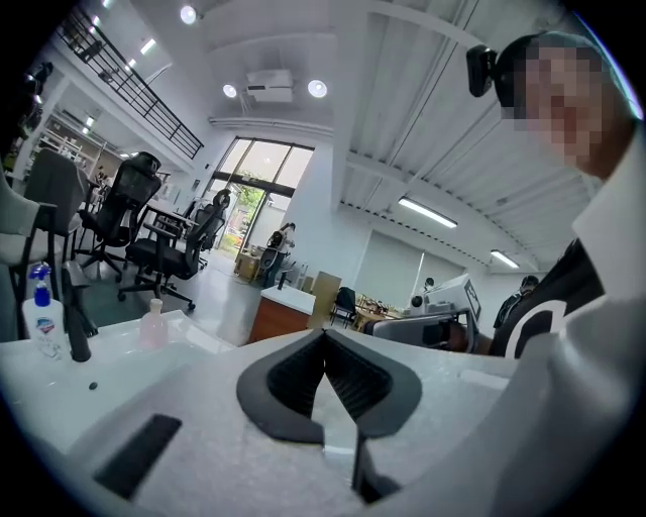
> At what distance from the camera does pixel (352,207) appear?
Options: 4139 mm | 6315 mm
4139 mm
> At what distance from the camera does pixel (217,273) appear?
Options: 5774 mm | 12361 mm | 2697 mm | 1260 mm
2697 mm
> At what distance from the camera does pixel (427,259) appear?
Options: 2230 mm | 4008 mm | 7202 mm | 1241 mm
4008 mm
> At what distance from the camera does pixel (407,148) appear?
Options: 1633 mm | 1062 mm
1633 mm
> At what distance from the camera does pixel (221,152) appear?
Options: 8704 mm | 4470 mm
4470 mm
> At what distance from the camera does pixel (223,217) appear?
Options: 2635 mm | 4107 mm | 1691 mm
2635 mm
